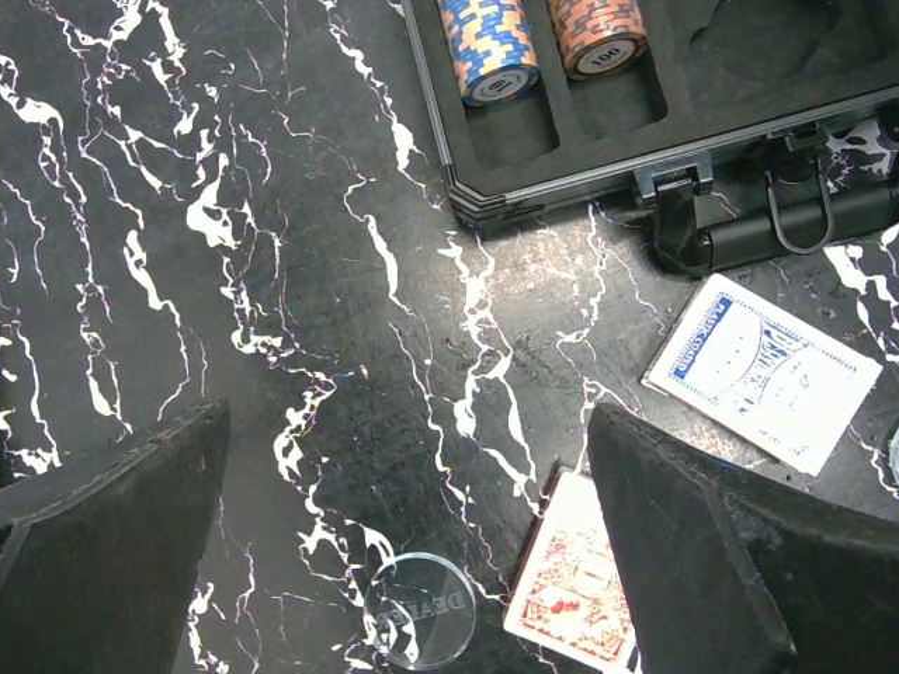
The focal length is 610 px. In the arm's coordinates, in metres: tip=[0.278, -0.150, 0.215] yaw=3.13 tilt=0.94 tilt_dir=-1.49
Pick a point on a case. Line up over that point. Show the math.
Case: at (760, 73)
Spot straight below the gripper: (454, 395)
Offset right in the image ~ 0.155 m
Offset up in the image ~ 0.162 m
Image right, in the arm's axes = (cos(yaw), sin(yaw)) = (cos(3.13), sin(3.13)) = (-1.000, 0.012)
Image up, in the arm's axes = (-sin(yaw), cos(yaw)) = (-0.012, -1.000)
Move = offset right * image right + offset up * image up = 0.155 * (-1.000, 0.012) + 0.162 * (-0.012, -1.000) = (-0.157, -0.160) m
Target = tip + move = (0.278, -0.150) + (-0.157, -0.160) = (0.121, -0.310) m
Distance to move = sqrt((-0.157)**2 + (-0.160)**2) = 0.224 m
Lined up already (within 0.02 m)? 0.224 >= 0.02, so no
